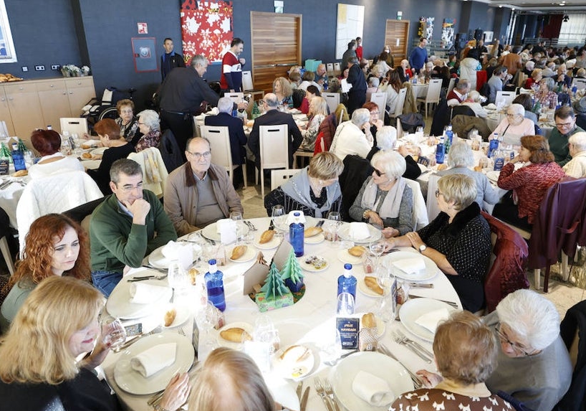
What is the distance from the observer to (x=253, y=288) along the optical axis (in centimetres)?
196

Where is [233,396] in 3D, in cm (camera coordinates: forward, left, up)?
(106, 16, -49)

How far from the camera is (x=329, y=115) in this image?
5056mm

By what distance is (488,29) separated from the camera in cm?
2286

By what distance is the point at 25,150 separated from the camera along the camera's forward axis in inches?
164

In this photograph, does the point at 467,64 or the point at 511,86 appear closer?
the point at 467,64

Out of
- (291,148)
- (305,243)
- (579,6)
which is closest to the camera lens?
(305,243)

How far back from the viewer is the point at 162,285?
81.2 inches

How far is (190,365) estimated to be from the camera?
1578 mm

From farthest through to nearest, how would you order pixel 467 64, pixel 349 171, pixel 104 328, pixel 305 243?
pixel 467 64 > pixel 349 171 > pixel 305 243 > pixel 104 328

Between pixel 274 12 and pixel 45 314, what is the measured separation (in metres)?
9.77

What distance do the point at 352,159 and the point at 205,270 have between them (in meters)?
1.85

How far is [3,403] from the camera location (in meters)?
1.23

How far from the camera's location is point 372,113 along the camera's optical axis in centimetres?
471

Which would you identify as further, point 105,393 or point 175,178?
point 175,178

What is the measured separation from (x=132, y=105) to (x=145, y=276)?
333cm

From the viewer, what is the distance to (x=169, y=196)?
3012 mm

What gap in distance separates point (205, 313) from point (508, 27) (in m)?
30.0

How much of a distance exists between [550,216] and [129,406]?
10.2ft

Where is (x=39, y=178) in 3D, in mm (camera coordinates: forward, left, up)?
(2846, 1852, 199)

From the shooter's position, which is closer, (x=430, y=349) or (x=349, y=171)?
(x=430, y=349)

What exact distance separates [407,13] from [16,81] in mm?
13872

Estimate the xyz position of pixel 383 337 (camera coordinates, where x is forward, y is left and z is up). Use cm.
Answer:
(174, -39, -56)
